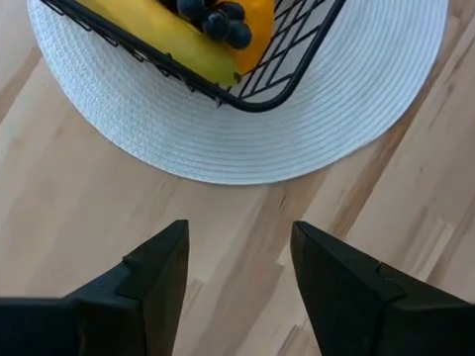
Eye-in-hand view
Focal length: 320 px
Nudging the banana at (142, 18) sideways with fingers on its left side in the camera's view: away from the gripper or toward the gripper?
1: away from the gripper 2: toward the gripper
2
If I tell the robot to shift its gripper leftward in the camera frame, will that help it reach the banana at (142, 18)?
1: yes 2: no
1
